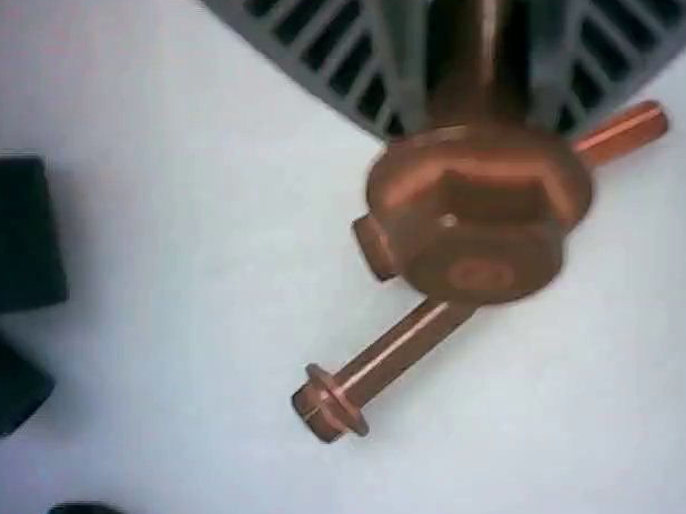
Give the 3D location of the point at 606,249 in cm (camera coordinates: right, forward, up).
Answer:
(13.5, 25.7, 0.4)

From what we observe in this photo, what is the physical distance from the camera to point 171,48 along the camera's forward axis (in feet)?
0.885

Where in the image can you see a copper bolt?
[477, 210]

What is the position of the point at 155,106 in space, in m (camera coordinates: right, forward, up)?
(-0.100, 0.269, 0.080)

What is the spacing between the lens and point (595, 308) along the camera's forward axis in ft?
0.832

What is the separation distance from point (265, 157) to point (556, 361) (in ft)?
0.596

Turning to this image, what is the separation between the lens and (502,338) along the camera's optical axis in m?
0.253

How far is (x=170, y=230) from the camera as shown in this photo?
0.262m

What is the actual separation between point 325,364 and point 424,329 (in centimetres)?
5.9

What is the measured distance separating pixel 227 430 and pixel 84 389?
7.4 cm

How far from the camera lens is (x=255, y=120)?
26.7cm

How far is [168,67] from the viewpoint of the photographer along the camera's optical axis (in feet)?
0.885

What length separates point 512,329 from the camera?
0.830 ft

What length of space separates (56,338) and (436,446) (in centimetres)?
19.8

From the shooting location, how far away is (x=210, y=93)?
26.9cm
